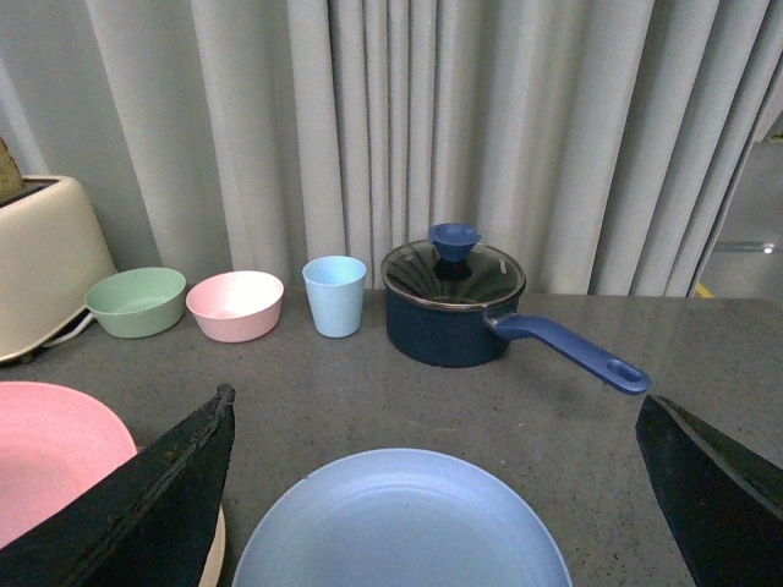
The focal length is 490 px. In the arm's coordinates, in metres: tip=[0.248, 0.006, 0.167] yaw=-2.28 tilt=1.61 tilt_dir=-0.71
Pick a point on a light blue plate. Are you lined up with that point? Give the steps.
Light blue plate: at (404, 526)
Where the gripper would land if lowered vertically: below the image
Offset right in the image ≈ -0.006 m
Offset up in the image ≈ 0.176 m
Image right, in the arm's axes = (cos(yaw), sin(yaw)) = (cos(-2.28), sin(-2.28)) = (-0.651, -0.759)
Image up, in the arm's axes = (-sin(yaw), cos(yaw)) = (0.759, -0.651)
Move = offset right × image right + offset up × image up = -0.006 × (-0.651, -0.759) + 0.176 × (0.759, -0.651) = (0.137, -0.110) m
Target = tip + move = (0.248, 0.006) + (0.137, -0.110) = (0.385, -0.104) m
Length of the move = √(0.137² + (-0.110)²) = 0.176 m
Lined up (within 0.02 m)? 0.176 ≥ 0.02, so no
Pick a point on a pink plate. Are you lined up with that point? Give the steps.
Pink plate: at (49, 453)
Where the gripper would land if lowered vertically: below the image
Offset right in the image ≈ -0.291 m
Offset up in the image ≈ 0.207 m
Image right, in the arm's axes = (cos(yaw), sin(yaw)) = (cos(-2.28), sin(-2.28)) = (-0.651, -0.759)
Image up, in the arm's axes = (-sin(yaw), cos(yaw)) = (0.759, -0.651)
Move = offset right × image right + offset up × image up = -0.291 × (-0.651, -0.759) + 0.207 × (0.759, -0.651) = (0.347, 0.086) m
Target = tip + move = (0.248, 0.006) + (0.347, 0.086) = (0.595, 0.092) m
Length of the move = √(0.347² + 0.086²) = 0.357 m
Lined up (within 0.02 m)? 0.357 ≥ 0.02, so no
